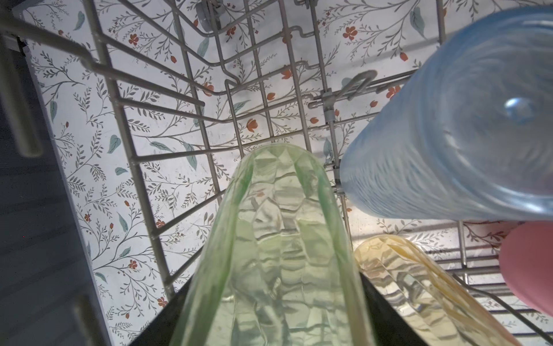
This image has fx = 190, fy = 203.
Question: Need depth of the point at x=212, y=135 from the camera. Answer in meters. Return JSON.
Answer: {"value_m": 0.267}

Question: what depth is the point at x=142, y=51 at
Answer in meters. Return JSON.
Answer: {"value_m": 0.268}

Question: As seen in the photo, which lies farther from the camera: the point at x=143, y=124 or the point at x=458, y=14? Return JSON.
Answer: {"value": "point at x=143, y=124"}

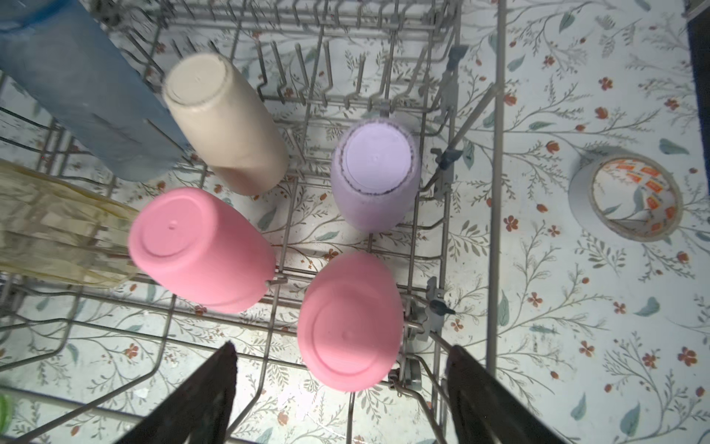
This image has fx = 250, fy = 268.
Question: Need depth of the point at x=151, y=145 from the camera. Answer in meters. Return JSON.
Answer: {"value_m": 0.250}

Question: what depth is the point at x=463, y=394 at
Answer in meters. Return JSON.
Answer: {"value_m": 0.085}

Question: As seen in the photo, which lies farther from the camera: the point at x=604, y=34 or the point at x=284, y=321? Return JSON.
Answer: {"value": "point at x=604, y=34"}

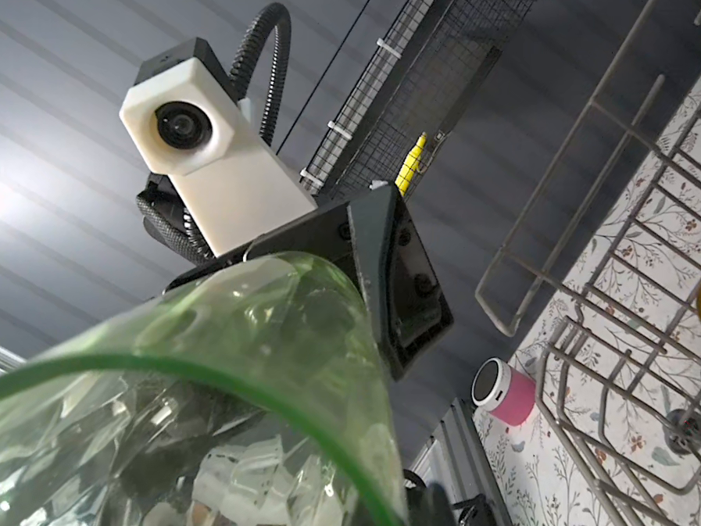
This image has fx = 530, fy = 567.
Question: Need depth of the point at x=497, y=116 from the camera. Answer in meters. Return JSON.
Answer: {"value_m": 0.737}

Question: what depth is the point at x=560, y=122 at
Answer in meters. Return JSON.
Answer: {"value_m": 0.742}

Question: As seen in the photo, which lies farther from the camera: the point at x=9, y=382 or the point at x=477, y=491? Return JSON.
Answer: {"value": "point at x=477, y=491"}

